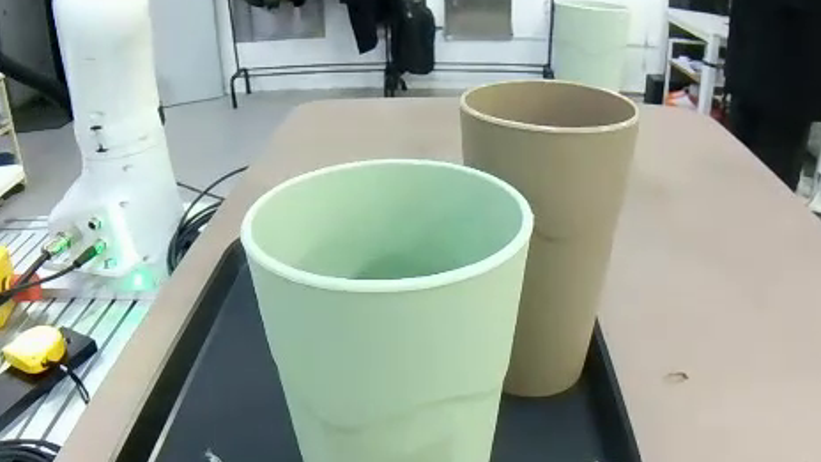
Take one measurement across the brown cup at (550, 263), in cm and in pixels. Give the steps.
Actual size ≈ 17.1 cm
Opposite edges: (550, 82), (550, 395)
Size in the image = 395 - 82 = 313 px
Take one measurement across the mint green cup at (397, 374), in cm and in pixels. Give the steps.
Actual size ≈ 7.1 cm
Opposite edges: (273, 353), (499, 392)
Size in the image = sqrt((499 - 273)^2 + (392 - 353)^2) = 229 px
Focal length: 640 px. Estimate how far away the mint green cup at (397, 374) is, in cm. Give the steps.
Distance from the camera = focal length * actual size / size in the image = 640 * 7.1 / 229 = 19.8 cm
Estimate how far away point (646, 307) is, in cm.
42.6
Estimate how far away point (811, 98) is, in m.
1.687
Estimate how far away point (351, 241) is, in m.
0.233
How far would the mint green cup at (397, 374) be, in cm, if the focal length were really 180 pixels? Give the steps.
Distance from the camera = focal length * actual size / size in the image = 180 * 7.1 / 229 = 5.6 cm
